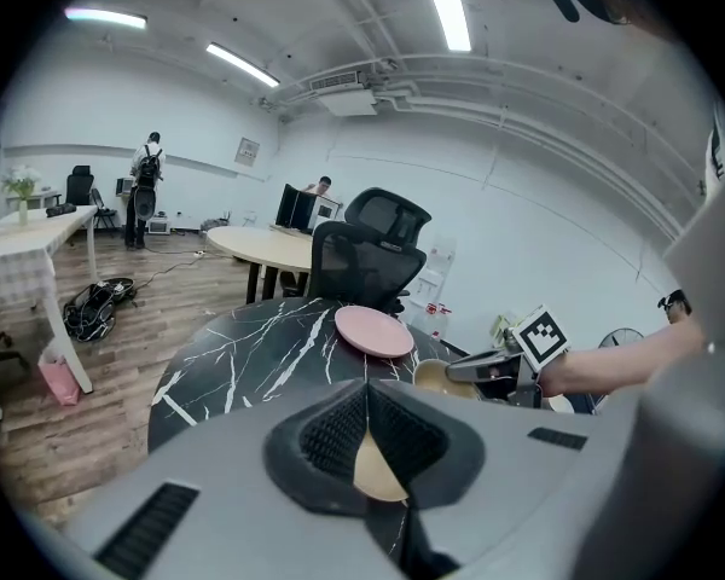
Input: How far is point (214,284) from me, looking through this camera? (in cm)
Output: approximately 170.4 centimetres
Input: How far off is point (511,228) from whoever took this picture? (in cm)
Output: approximately 171.2 centimetres
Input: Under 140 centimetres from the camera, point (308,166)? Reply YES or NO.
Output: NO
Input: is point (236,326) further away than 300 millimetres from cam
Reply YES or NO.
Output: YES
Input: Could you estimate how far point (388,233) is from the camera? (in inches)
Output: approximately 25.1 inches
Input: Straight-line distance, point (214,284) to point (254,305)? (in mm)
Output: approximately 1823 millimetres
